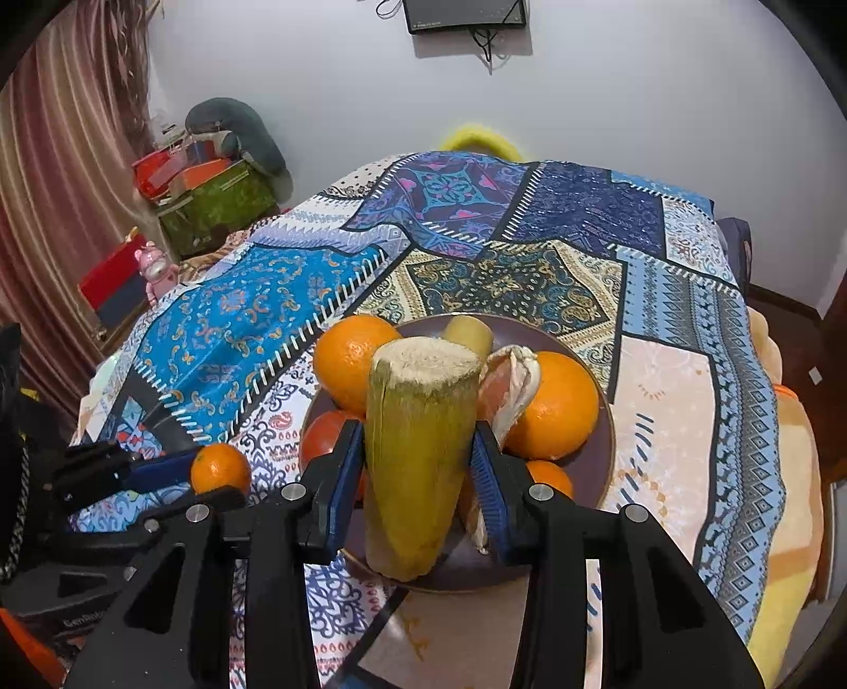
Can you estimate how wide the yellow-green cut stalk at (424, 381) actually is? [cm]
~3.5 cm
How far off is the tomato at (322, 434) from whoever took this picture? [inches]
~6.3 in
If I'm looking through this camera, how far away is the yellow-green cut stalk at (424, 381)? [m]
~0.093 m
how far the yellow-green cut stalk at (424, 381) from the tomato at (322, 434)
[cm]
~8.9 cm
